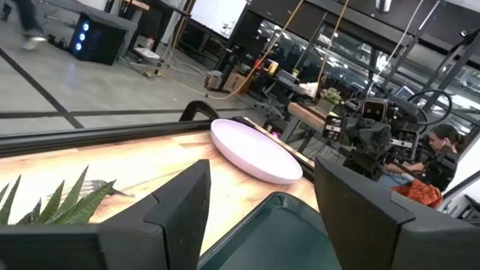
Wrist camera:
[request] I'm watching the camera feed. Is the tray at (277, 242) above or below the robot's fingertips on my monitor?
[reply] The tray at (277, 242) appears below the robot's fingertips in the photo.
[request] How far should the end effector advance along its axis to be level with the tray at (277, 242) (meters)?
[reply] Approx. 0.238 m.
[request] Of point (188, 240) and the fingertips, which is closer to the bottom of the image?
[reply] Point (188, 240) is closer to the bottom edge than the fingertips.
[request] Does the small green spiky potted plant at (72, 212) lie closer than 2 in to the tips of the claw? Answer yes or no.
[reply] no
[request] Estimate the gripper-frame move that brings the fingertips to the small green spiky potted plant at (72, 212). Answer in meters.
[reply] Shift 0.107 m left, 0.051 m down and 0.039 m forward.
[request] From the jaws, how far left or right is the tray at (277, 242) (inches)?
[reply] Close to 2.1 in right.
